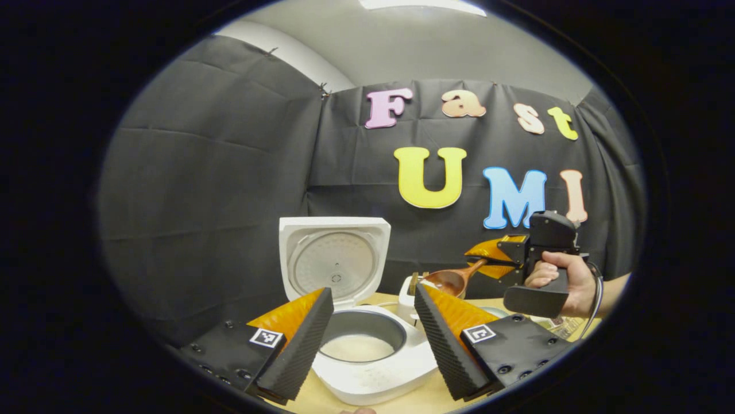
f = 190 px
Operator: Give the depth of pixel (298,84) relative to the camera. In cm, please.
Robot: 89 centimetres.
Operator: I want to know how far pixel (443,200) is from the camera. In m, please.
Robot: 0.81 metres.
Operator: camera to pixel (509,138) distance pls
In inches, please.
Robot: 27 inches.
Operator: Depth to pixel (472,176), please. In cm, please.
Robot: 77 centimetres.
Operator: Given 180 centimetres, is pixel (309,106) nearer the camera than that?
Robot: Yep.
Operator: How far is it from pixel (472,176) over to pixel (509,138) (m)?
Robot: 0.35 metres.
